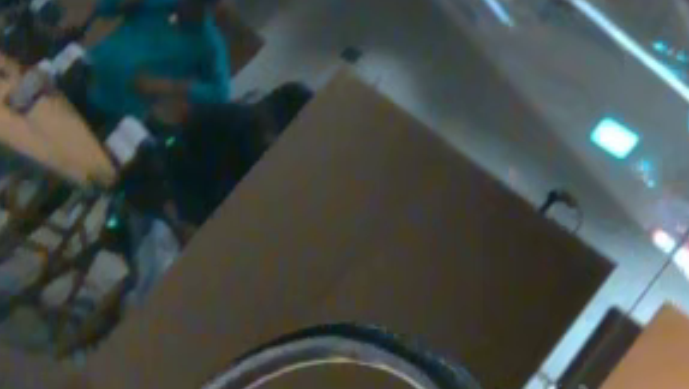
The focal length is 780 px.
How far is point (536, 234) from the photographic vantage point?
109.9cm

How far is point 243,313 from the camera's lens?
1368mm

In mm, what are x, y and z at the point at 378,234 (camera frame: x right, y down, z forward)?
(59, 63, 1274)

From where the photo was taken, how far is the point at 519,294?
1.076m

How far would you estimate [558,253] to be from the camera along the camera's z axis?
41.87 inches

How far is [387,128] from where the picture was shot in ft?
4.441

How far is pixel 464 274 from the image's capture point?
1.145 metres

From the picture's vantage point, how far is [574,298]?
1.021 metres

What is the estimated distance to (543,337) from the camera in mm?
1025

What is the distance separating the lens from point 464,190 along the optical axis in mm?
1208

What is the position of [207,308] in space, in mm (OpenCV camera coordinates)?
(-221, 191, 1413)
